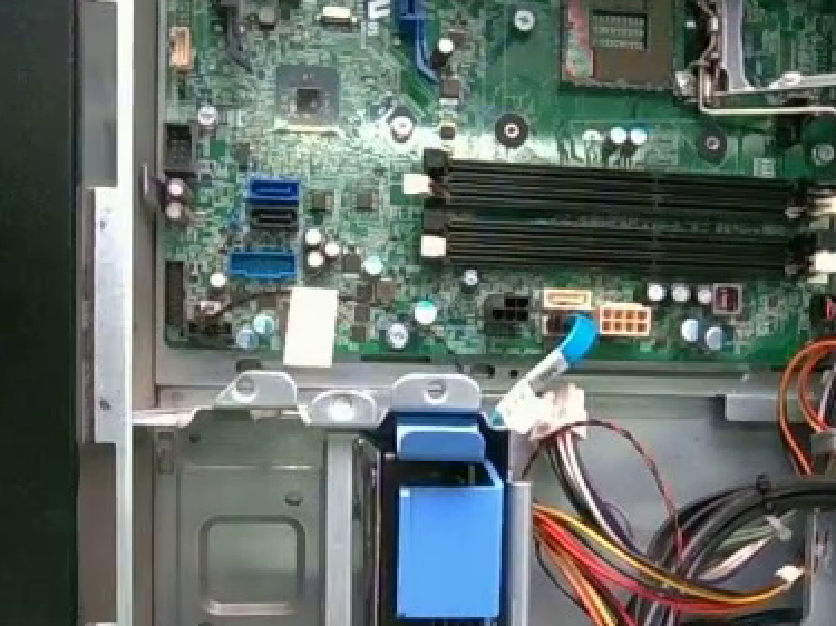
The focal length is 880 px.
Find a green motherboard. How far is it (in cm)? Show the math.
Position in the image: (429, 114)
Edges: (164, 122), (835, 129)
Size in the image = √((835 - 164)² + (129 - 122)²) = 671 px
Real size ≈ 24.1 cm
Distance from the camera = focal length · real size / size in the image = 880 · 24.1 / 671 = 31.6 cm
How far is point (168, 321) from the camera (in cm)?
29.7
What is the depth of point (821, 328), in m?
0.329
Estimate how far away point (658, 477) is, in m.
0.335
